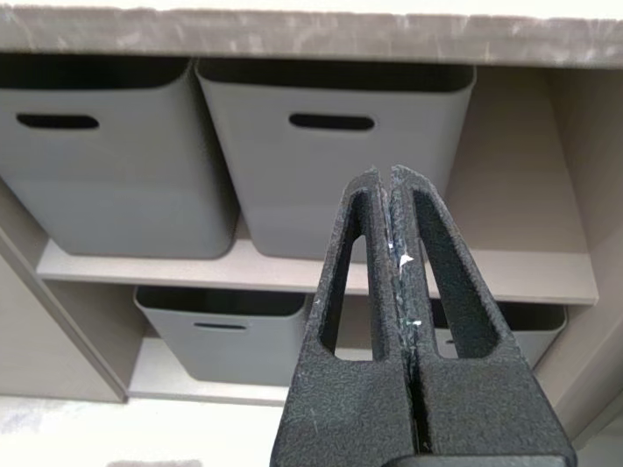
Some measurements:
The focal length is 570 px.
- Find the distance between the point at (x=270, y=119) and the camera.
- Looking through the camera, the point at (x=270, y=119) is about 0.531 meters away.
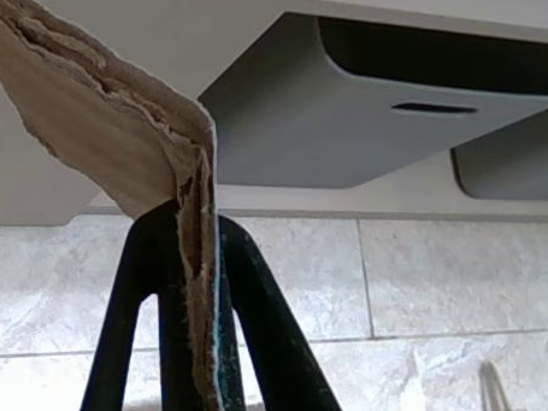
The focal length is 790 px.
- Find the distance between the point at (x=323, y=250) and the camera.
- Looking through the camera, the point at (x=323, y=250) is about 0.962 meters away.
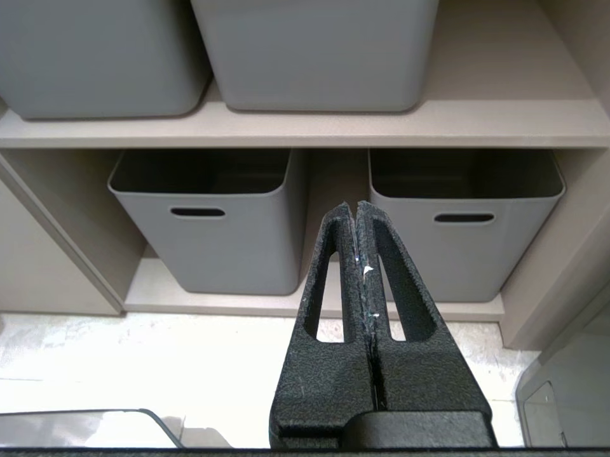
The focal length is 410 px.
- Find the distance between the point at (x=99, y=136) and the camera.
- Looking through the camera, the point at (x=99, y=136) is about 0.492 meters away.
